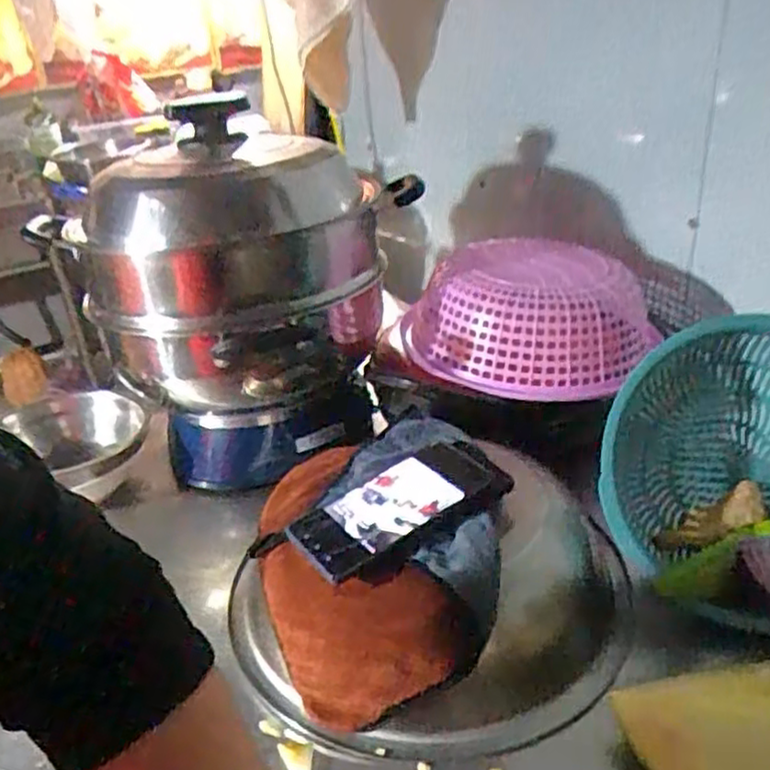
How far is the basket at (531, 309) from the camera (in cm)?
85.8
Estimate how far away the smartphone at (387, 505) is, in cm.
61.4
